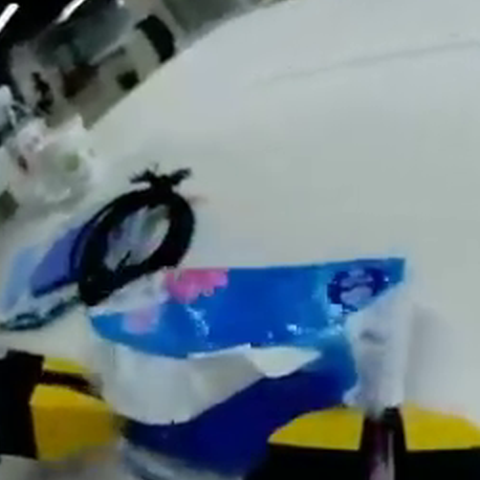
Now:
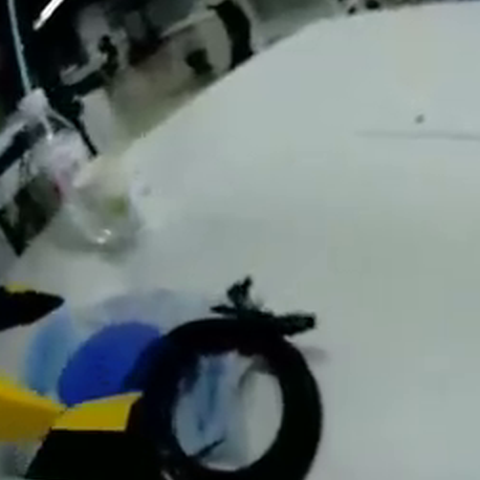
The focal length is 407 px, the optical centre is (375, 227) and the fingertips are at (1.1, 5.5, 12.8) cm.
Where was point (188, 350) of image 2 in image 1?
[116, 214]
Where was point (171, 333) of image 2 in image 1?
[102, 212]
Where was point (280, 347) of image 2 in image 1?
[171, 196]
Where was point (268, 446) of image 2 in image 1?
[160, 248]
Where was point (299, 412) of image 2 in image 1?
[179, 226]
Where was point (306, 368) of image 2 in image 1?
[187, 205]
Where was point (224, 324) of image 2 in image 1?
[139, 193]
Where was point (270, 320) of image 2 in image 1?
[165, 179]
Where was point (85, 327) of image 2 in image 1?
[44, 248]
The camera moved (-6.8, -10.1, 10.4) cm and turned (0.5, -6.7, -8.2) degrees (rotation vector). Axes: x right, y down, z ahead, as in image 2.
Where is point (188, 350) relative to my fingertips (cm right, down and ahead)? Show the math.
Match in image 1: (116, 214)
Lens distortion: too large to triangulate
Depth by eye ~ 19.5 cm
Right of the camera ~ -10.1 cm
Down from the camera ~ 6.7 cm
From the fingertips = (right, down, depth) - fingertips = (-10.1, 6.7, 19.5) - (1.1, 5.5, 12.8) = (-11.2, 1.2, 6.7) cm
Between the fingers? no
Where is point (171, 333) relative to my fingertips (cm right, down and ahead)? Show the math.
Match in image 1: (102, 212)
Lens distortion: too large to triangulate
Depth by eye ~ 20.1 cm
Right of the camera ~ -11.4 cm
Down from the camera ~ 5.9 cm
From the fingertips = (right, down, depth) - fingertips = (-11.4, 5.9, 20.1) - (1.1, 5.5, 12.8) = (-12.5, 0.4, 7.3) cm
Between the fingers? no
